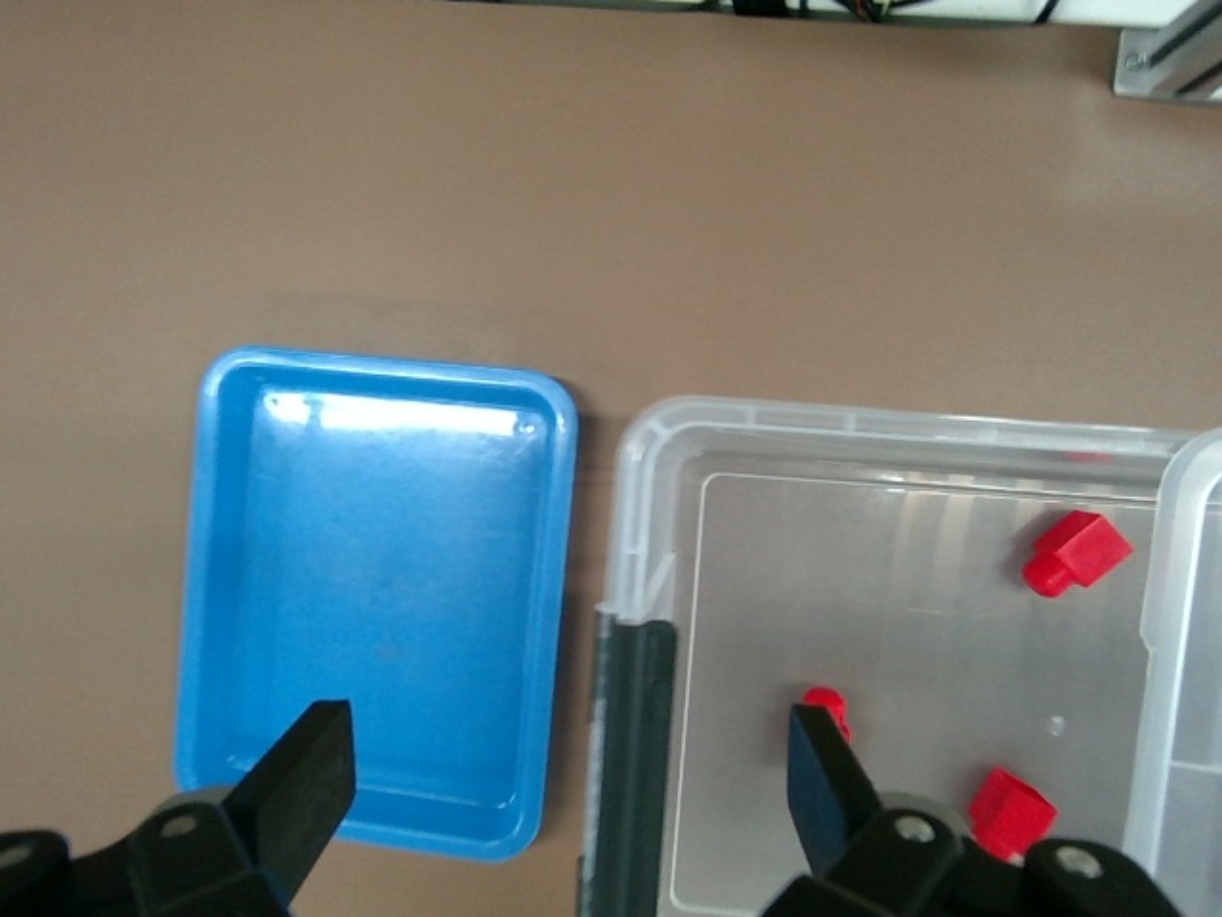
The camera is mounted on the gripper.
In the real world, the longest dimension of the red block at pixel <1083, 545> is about 6.0 cm.
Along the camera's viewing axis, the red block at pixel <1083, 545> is 45.1 cm out.
